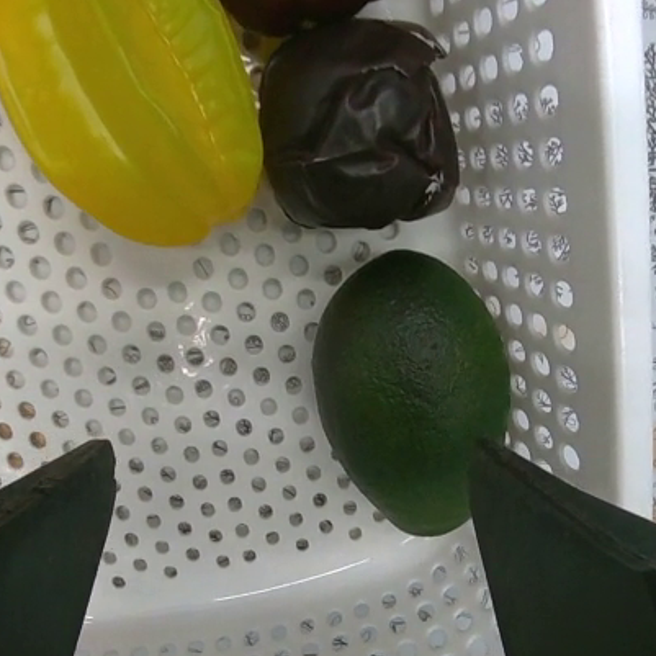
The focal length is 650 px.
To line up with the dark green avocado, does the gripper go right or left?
Right

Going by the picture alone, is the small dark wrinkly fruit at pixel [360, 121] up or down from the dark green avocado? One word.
Up

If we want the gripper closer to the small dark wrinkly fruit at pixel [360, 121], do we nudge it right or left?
Right

